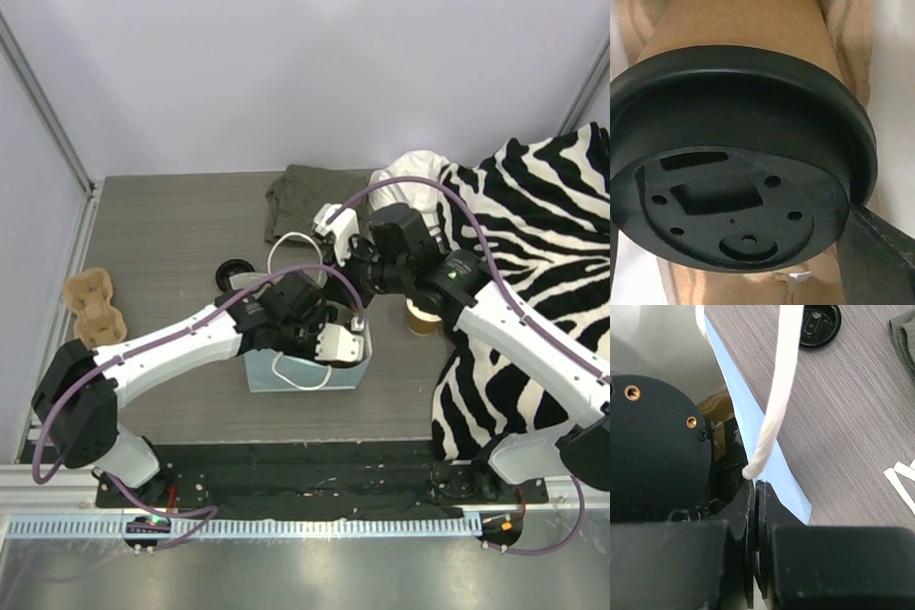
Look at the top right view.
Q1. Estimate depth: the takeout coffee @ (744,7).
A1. around 14.5 centimetres

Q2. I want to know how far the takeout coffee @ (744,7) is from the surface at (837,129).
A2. around 5.1 centimetres

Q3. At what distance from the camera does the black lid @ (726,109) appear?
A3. around 10.9 centimetres

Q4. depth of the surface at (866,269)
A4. around 11.5 centimetres

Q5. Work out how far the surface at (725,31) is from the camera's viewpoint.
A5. around 13.1 centimetres

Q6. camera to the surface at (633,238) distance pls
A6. around 13.9 centimetres

